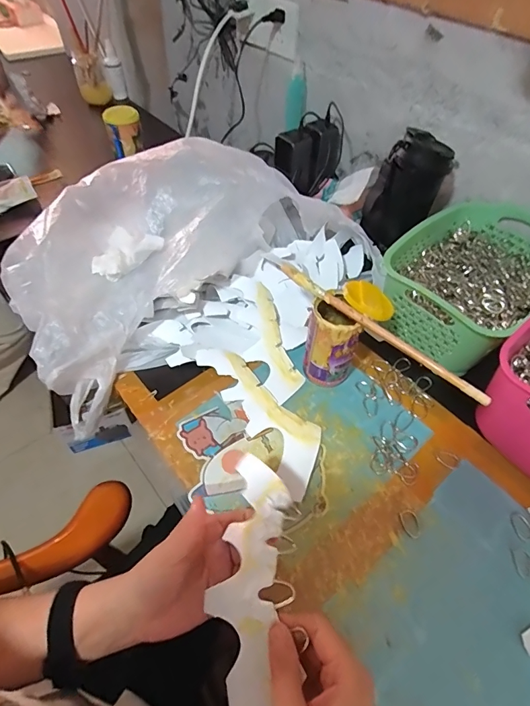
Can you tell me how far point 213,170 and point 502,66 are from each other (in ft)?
1.334

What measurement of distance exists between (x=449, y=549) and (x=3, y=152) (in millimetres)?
1217

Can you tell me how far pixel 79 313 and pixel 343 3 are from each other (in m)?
0.635

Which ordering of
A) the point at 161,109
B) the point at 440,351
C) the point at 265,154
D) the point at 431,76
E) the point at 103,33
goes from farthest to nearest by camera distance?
the point at 161,109
the point at 103,33
the point at 265,154
the point at 431,76
the point at 440,351

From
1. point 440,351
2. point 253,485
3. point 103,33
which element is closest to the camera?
point 253,485

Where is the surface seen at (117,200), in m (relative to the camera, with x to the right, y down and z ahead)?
(-0.230, -0.238, 0.620)

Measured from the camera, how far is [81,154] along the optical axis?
105.1 centimetres

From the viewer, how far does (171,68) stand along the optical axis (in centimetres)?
99.1

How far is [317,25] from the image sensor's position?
69.1 centimetres

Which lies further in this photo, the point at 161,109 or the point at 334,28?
the point at 161,109

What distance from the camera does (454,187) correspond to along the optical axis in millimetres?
651

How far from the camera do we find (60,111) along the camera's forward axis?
1005 mm

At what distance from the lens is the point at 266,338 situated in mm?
565

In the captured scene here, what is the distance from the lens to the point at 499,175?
596 millimetres

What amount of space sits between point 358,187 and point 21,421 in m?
1.176

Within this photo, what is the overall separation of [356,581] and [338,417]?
0.604ft

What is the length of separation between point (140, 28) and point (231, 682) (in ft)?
4.146

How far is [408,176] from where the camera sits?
58.3 cm

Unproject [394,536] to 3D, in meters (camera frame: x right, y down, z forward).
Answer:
(0.136, 0.194, 0.419)

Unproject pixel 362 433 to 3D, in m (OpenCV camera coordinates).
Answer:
(0.122, 0.101, 0.500)

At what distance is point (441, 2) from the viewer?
0.529 m

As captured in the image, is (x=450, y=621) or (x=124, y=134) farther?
(x=124, y=134)
